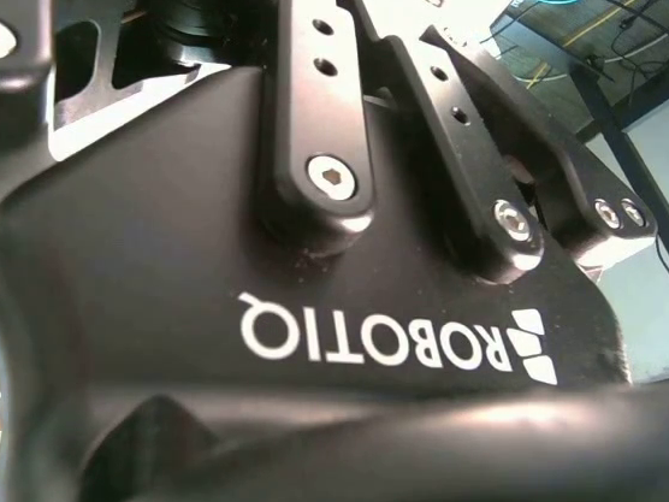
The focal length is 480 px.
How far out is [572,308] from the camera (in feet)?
0.247

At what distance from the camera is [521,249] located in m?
0.067

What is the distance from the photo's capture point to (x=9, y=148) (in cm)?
5.8

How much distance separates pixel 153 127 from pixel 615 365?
74mm

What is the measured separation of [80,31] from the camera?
2.83 inches

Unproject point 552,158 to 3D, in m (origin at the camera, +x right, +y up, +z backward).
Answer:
(0.043, 0.018, -0.094)

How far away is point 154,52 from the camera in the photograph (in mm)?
95

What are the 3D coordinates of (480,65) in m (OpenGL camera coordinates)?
(0.032, 0.041, -0.104)

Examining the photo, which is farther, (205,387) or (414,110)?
(414,110)

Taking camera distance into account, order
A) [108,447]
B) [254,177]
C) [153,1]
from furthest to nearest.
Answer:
[153,1], [254,177], [108,447]

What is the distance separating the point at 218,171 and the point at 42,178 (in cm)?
2.0

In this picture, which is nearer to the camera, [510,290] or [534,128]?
[510,290]

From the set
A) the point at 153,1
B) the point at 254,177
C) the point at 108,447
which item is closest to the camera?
the point at 108,447

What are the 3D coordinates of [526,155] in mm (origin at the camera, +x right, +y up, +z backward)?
(39, 19, -98)

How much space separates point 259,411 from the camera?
46 mm

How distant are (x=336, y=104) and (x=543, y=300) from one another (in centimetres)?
4.3

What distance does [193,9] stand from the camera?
0.300 feet

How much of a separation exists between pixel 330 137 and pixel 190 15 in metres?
0.051

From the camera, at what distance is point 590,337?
7.4 centimetres

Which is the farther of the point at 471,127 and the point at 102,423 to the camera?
the point at 471,127

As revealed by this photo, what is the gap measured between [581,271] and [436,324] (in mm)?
36

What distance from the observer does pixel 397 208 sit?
70 mm
